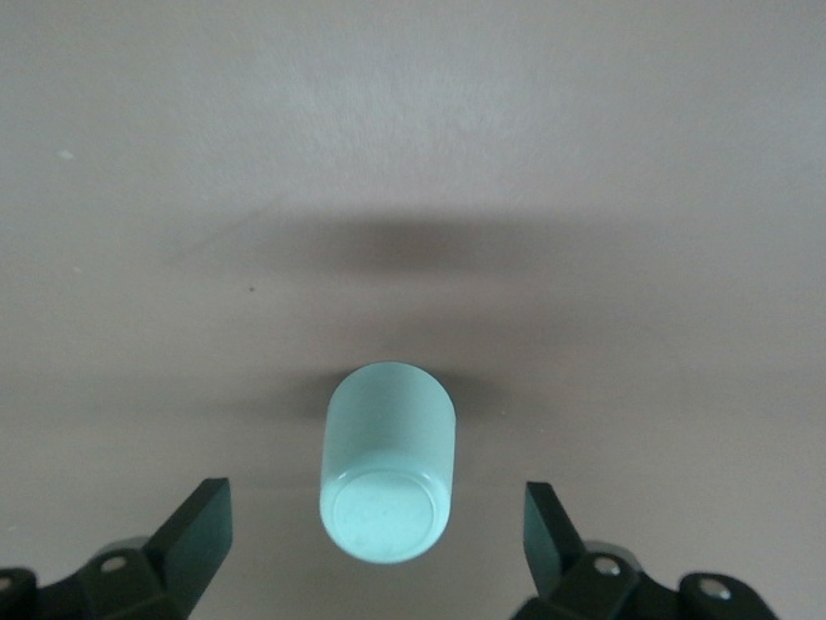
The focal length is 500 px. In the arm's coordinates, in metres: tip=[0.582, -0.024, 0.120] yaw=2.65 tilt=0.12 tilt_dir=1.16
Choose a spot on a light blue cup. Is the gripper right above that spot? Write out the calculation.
Light blue cup: at (391, 416)
Spot straight below the gripper: (391, 382)
Offset right in the picture ≈ 0.001 m
Offset up in the picture ≈ -0.006 m
Picture right, in the arm's axes = (cos(yaw), sin(yaw)) = (cos(2.65), sin(2.65)) = (-0.882, 0.472)
Picture up, in the arm's axes = (-sin(yaw), cos(yaw)) = (-0.472, -0.882)
Move = offset right × picture right + offset up × picture up = 0.001 × (-0.882, 0.472) + (-0.006) × (-0.472, -0.882) = (0.002, 0.006) m
New position = tip + move = (0.582, -0.024) + (0.002, 0.006) = (0.584, -0.018) m
Length of the move = √(0.002² + 0.006²) = 0.006 m
Lined up (within 0.02 m)? 0.006 < 0.02, so yes
